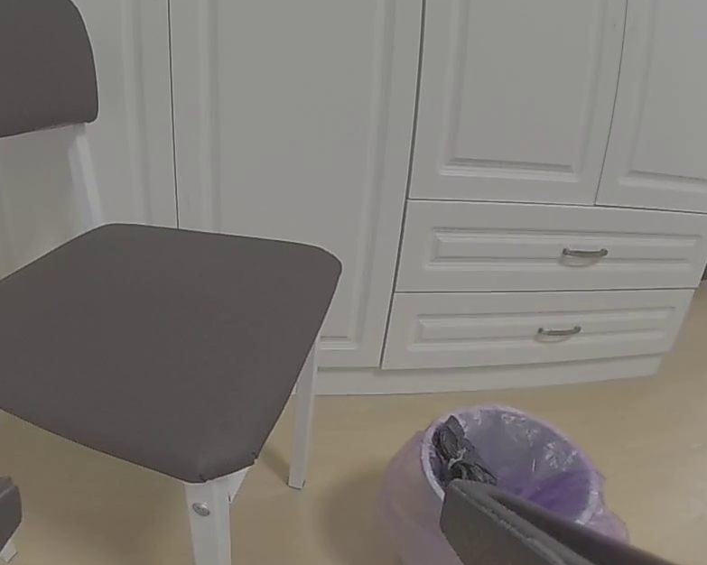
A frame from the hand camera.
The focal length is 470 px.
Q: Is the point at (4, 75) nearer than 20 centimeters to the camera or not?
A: No.
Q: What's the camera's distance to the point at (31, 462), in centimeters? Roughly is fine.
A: 70 centimeters.
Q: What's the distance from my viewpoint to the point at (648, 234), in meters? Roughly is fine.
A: 0.97 meters.
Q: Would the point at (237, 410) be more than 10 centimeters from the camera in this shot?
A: Yes.
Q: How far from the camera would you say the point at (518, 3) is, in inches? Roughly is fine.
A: 28 inches.
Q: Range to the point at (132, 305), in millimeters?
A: 433 millimeters.
